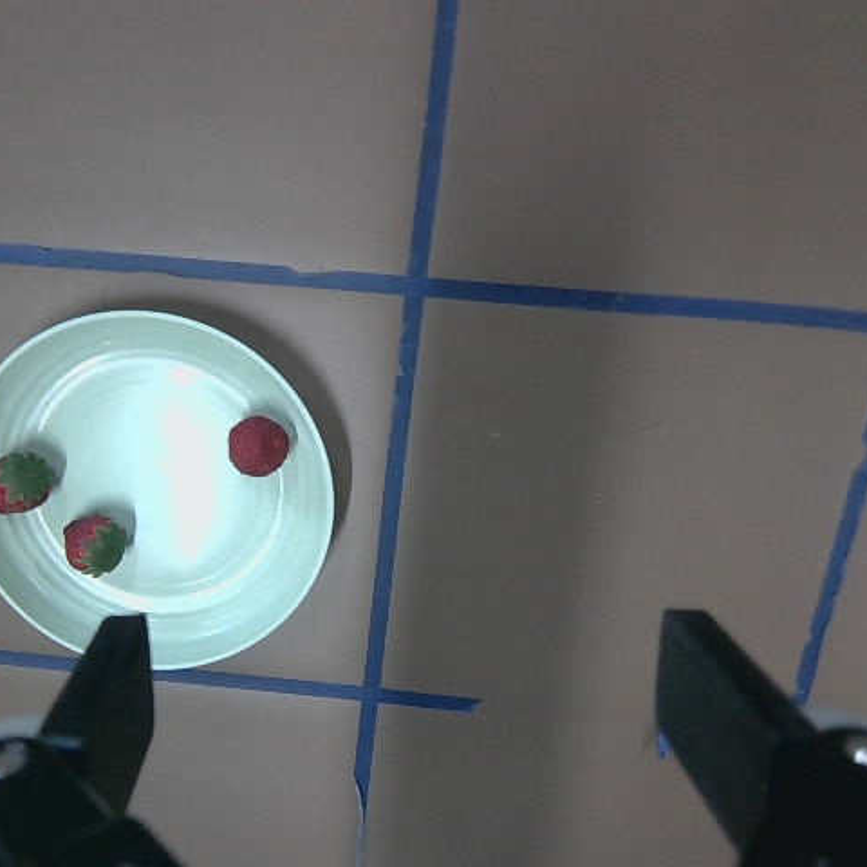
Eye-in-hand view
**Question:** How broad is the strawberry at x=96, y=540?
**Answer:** About 32 millimeters

